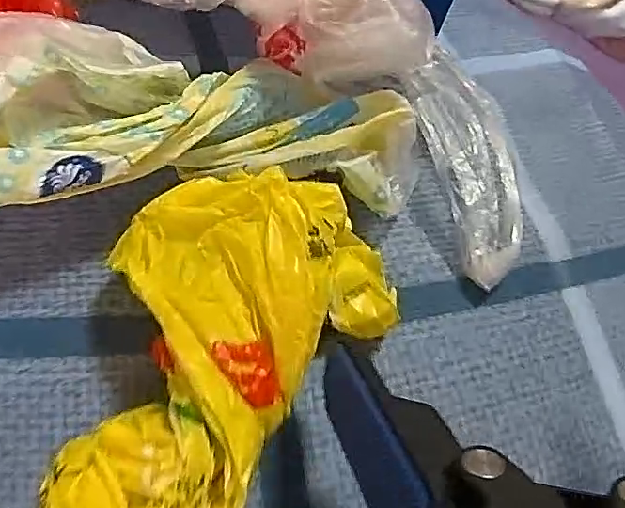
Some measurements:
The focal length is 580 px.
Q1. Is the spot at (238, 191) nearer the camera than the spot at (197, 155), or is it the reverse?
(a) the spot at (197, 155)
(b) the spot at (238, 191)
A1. b

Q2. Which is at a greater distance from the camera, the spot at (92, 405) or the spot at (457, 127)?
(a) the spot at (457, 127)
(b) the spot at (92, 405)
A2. a

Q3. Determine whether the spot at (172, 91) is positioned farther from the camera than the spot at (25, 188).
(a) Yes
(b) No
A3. a

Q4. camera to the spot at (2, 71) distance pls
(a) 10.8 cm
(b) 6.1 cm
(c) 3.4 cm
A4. a

